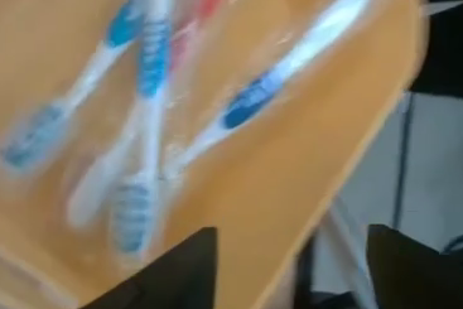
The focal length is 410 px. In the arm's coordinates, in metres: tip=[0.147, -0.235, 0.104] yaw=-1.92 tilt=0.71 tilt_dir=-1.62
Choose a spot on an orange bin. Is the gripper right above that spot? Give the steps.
Orange bin: pixel (358, 96)
Going straight down, the gripper lands at: (149, 181)
Gap right in the picture ≈ 0.080 m
Gap up in the picture ≈ 0.038 m
Picture right, in the arm's axes = (cos(yaw), sin(yaw)) = (cos(-1.92), sin(-1.92)) = (-0.342, -0.940)
Picture up, in the arm's axes = (-sin(yaw), cos(yaw)) = (0.940, -0.342)
Move = gap right * picture right + gap up * picture up = 0.080 * (-0.342, -0.940) + 0.038 * (0.940, -0.342) = (0.008, -0.088) m
Target = tip + move = (0.147, -0.235) + (0.008, -0.088) = (0.155, -0.323) m
Distance to move = sqrt(0.008^2 + (-0.088)^2) = 0.088 m
Lined up (within 0.02 m)? 0.088 >= 0.02, so no
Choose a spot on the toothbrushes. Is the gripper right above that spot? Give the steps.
Toothbrushes: pixel (150, 71)
Going straight down, the gripper lands at: (149, 181)
Gap right in the picture ≈ 0.003 m
Gap up in the picture ≈ 0.049 m
Picture right, in the arm's axes = (cos(yaw), sin(yaw)) = (cos(-1.92), sin(-1.92)) = (-0.342, -0.940)
Picture up, in the arm's axes = (-sin(yaw), cos(yaw)) = (0.940, -0.342)
Move = gap right * picture right + gap up * picture up = 0.003 * (-0.342, -0.940) + 0.049 * (0.940, -0.342) = (0.045, -0.020) m
Target = tip + move = (0.147, -0.235) + (0.045, -0.020) = (0.192, -0.255) m
Distance to move = sqrt(0.045^2 + (-0.020)^2) = 0.049 m
Lined up (within 0.02 m)? 0.049 >= 0.02, so no
